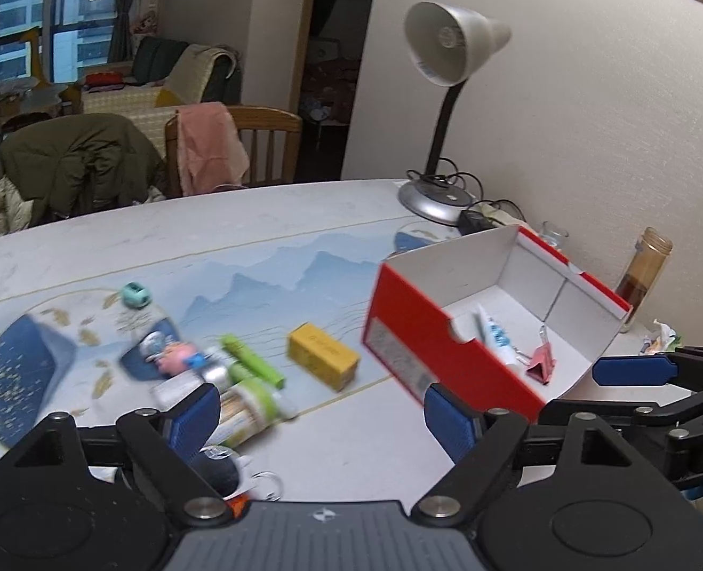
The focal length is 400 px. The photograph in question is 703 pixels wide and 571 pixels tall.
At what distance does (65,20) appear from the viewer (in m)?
2.804

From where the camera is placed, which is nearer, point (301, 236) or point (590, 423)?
point (590, 423)

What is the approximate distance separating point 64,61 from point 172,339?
15.686ft

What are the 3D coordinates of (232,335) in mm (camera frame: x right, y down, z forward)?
(-123, 52, 400)

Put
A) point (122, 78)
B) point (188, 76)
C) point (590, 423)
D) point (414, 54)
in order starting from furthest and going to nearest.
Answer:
1. point (122, 78)
2. point (188, 76)
3. point (414, 54)
4. point (590, 423)

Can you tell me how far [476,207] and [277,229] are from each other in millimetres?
422

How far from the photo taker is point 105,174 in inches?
40.97

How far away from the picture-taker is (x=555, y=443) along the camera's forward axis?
0.084m

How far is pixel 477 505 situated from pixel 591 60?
91.3cm

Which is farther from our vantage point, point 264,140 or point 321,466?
point 264,140

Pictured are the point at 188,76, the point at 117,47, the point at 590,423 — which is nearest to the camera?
the point at 590,423

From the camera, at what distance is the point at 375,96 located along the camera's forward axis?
1.188 m

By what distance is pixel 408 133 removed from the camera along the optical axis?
3.683 feet

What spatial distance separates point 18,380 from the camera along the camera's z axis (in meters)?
0.298

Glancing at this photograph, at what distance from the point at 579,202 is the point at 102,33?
4860 mm

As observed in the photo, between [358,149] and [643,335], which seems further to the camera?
[358,149]

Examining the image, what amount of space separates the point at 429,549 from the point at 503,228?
0.529 meters

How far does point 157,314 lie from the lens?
1.389ft

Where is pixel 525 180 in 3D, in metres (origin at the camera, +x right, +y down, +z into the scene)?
(0.413, -0.248, 0.860)

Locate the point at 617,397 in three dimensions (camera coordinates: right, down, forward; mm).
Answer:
(371, 151, 447)

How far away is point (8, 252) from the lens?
44.5 centimetres

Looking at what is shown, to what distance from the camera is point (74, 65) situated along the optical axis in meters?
3.191

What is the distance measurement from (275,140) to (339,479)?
1.195 m
